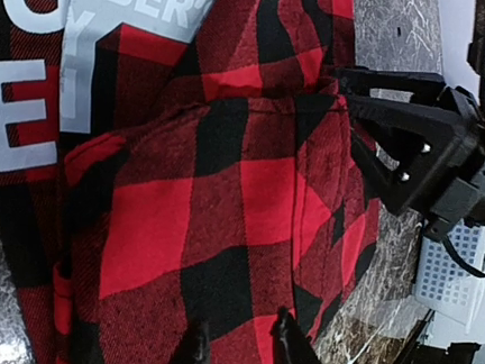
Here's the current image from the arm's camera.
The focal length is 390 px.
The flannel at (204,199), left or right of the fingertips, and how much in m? left by 0.014 metres
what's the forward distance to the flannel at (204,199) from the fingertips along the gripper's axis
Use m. 0.059 metres
